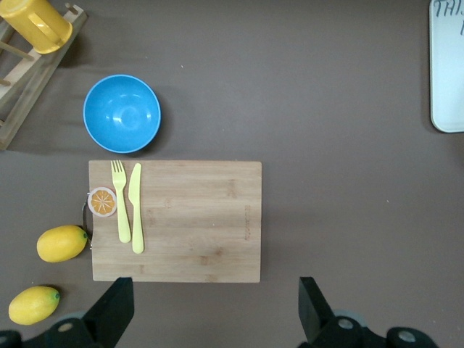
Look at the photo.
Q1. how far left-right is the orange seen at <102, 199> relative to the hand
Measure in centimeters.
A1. Left: 24.1cm

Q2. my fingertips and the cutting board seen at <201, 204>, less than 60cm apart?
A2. Yep

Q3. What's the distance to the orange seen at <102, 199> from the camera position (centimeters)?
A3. 53.3cm

